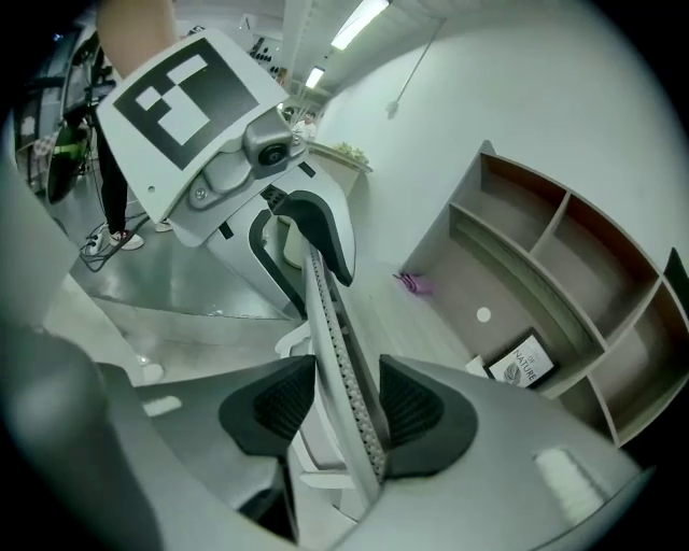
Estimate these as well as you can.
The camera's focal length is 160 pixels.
The range from the camera to pixel <465, 314> is 0.495 m.
The vector from pixel <216, 191> to pixel <365, 208> has a length of 1.140 m.
The depth of pixel <460, 197> minus the depth of pixel <216, 191> comes out to 0.386 m.
